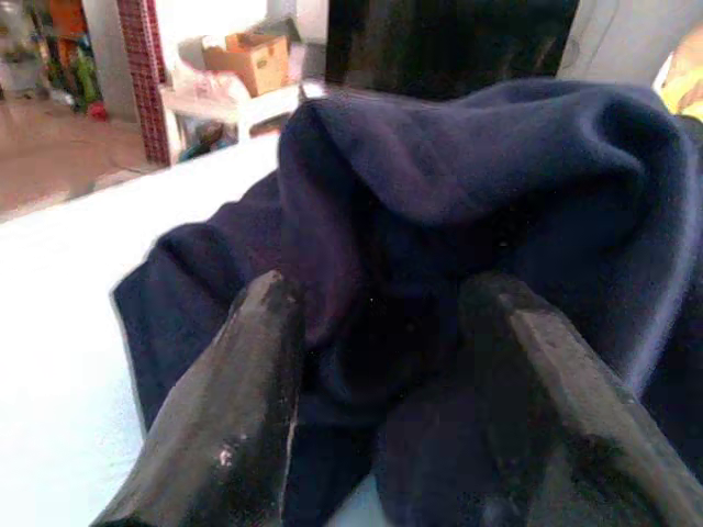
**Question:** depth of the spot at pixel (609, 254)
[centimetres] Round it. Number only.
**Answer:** 9

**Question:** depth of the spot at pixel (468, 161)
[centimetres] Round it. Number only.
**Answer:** 10

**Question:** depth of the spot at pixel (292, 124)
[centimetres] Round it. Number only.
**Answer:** 12

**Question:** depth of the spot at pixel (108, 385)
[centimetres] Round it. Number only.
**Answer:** 20

